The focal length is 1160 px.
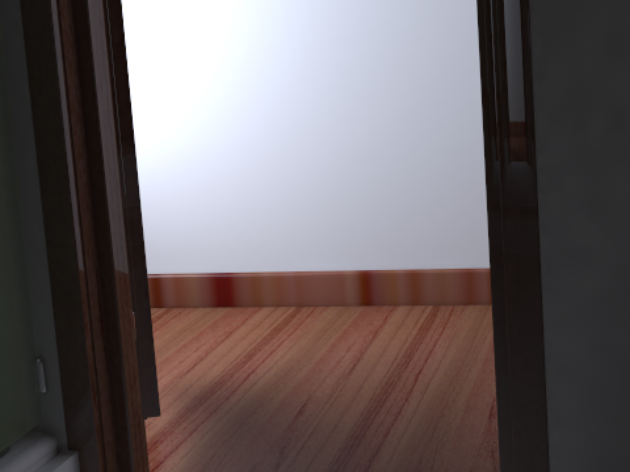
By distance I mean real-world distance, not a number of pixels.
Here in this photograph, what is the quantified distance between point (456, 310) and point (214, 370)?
0.82m

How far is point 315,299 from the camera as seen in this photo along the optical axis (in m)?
3.64

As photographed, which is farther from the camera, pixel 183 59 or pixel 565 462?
pixel 183 59

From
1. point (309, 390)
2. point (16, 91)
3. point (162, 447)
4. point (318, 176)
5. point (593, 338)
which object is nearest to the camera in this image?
point (593, 338)

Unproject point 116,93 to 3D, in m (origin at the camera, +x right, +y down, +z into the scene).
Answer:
(-0.37, -0.27, 2.17)

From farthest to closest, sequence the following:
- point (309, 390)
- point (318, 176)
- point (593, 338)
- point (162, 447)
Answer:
point (318, 176), point (309, 390), point (162, 447), point (593, 338)

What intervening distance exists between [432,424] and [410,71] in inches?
51.3

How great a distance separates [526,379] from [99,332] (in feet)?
2.56

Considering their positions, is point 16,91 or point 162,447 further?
point 162,447

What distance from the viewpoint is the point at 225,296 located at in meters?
3.71

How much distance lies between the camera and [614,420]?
188cm

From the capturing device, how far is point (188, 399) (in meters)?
2.81

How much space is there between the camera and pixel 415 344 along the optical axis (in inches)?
123

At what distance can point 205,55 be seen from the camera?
3.60 metres

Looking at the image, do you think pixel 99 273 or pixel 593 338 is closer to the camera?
pixel 593 338

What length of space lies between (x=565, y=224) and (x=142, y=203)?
2130mm

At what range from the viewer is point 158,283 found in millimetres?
3760

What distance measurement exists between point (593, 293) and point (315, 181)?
181cm

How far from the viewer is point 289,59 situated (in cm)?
354

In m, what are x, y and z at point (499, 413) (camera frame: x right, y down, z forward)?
(0.32, 0.31, 2.01)

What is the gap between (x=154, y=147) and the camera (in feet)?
12.1

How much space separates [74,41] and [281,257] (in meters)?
1.68

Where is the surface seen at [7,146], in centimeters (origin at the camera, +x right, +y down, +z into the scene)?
(-53, -16, 203)
